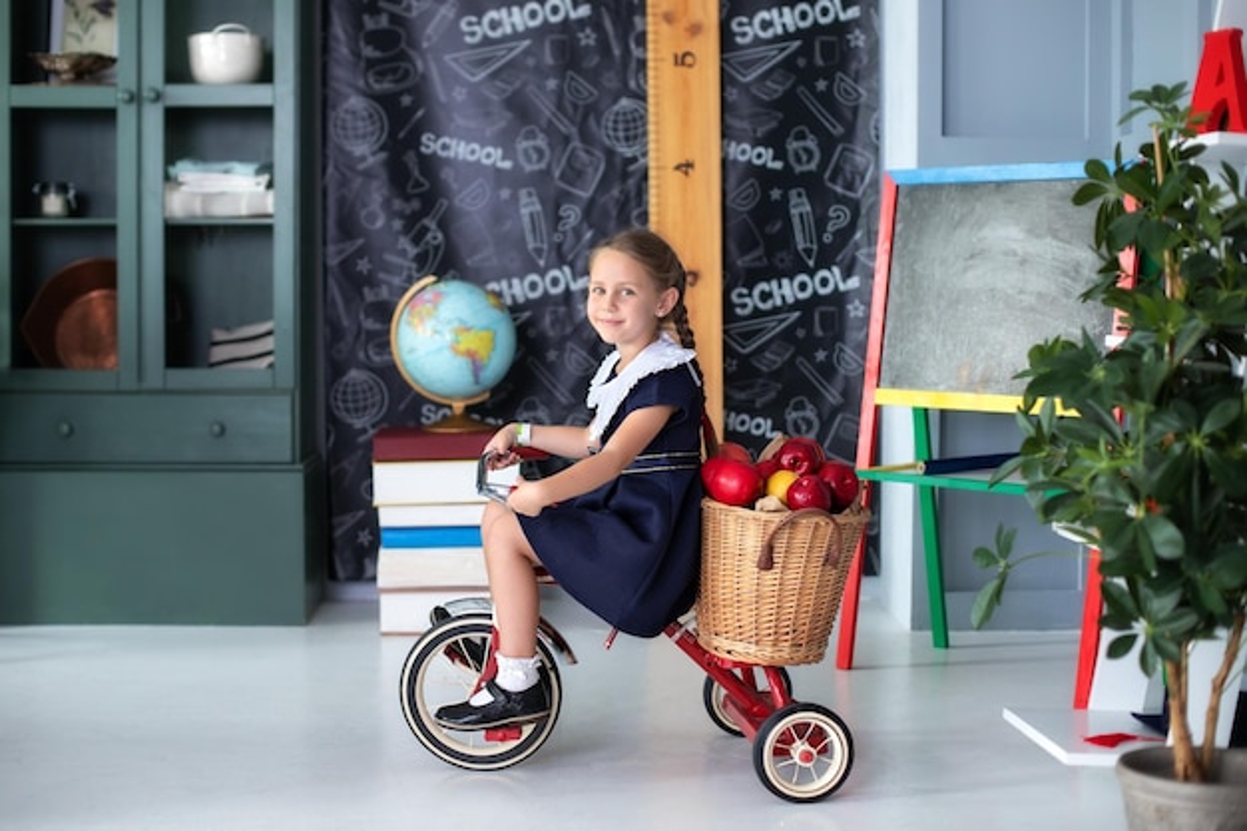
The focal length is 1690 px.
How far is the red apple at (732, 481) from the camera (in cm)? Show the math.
Endpoints: (702, 481), (763, 481)
True span: about 12.3 cm
Span in the image = 763 - 702 = 61 px
Depth = focal length * true span / span in the image = 1690 * 12.3 / 61 = 340.8 cm
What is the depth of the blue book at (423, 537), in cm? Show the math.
Endpoints: (379, 538), (480, 536)
True span: about 30.2 cm
Span in the image = sqrt((480 - 379)^2 + (538 - 536)^2) = 101 px
Depth = focal length * true span / span in the image = 1690 * 30.2 / 101 = 505.3 cm
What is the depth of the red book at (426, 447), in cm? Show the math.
Endpoints: (371, 443), (489, 440)
True span: about 35.2 cm
Span in the image = sqrt((489 - 371)^2 + (443 - 440)^2) = 118 px
Depth = focal length * true span / span in the image = 1690 * 35.2 / 118 = 504.1 cm
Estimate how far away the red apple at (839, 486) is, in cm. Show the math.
Endpoints: (830, 459), (846, 509)
True span: about 10.6 cm
Span in the image = sqrt((846 - 830)^2 + (509 - 459)^2) = 52 px
Depth = focal length * true span / span in the image = 1690 * 10.6 / 52 = 344.5 cm
